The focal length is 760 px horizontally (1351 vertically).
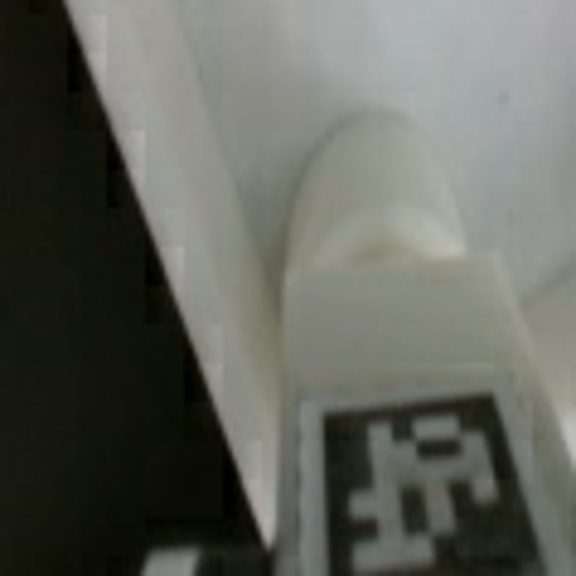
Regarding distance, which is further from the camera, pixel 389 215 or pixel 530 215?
pixel 530 215

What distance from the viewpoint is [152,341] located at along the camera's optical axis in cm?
15.0

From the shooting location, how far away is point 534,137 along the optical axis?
0.137m

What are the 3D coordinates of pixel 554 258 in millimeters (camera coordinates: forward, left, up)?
(143, -51, 3)

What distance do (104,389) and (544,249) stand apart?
0.282 feet

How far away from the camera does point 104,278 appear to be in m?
0.147

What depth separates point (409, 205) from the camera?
116 mm

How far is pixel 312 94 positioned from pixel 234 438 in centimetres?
3.7

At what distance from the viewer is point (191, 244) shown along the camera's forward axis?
0.116 metres

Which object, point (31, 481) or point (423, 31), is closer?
point (423, 31)

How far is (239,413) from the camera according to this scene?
0.123 metres

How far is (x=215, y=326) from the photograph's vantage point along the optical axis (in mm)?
119

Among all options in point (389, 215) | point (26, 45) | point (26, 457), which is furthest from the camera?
point (26, 457)

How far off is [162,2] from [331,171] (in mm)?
32

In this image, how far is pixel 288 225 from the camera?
140 mm

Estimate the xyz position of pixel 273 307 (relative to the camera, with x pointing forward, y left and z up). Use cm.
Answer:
(14.4, 0.3, -0.2)

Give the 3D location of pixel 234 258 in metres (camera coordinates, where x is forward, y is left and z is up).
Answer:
(0.128, 0.009, 0.003)

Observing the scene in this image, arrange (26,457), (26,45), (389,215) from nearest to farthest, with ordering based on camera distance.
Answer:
(389,215), (26,45), (26,457)

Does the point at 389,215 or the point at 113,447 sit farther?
the point at 113,447

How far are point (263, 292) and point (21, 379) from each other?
4.7 centimetres

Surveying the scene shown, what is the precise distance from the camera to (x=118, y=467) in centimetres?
15.7
